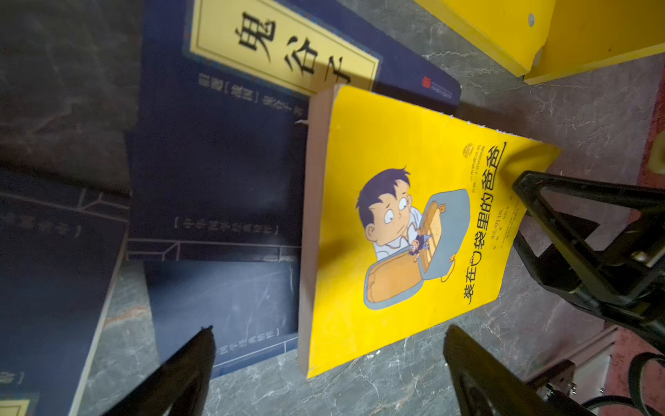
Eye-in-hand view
### Counting pixel columns from the left edge, does the yellow book seen at <414, 210> sit in a lower-numbered column than the top navy book seen at <236, 64>?
No

### Should I advise someone starting from the yellow book seen at <414, 210> to search to the left in the image for the top navy book seen at <236, 64>?
Yes

### If the photo is trimmed a little at a time from the bottom, which of the yellow book seen at <414, 210> or the top navy book seen at <236, 64> gets cut off first?
The yellow book

